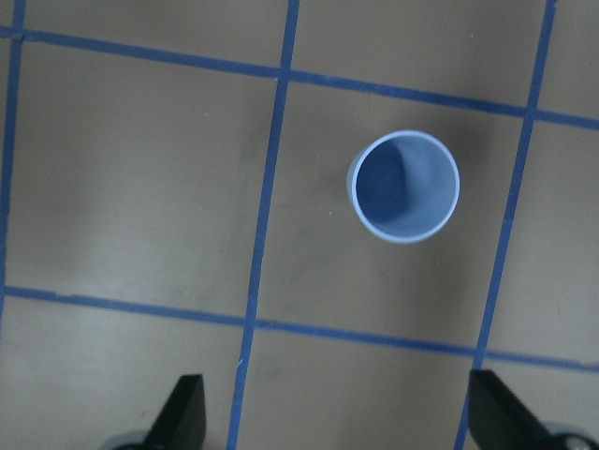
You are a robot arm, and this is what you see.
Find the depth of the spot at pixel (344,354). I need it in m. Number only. 0.422
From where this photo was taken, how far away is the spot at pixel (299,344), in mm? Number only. 419
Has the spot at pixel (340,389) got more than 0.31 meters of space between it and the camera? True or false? True
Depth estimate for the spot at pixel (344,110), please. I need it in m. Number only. 0.391
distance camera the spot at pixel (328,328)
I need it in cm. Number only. 41.8
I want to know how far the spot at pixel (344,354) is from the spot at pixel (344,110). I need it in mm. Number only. 231
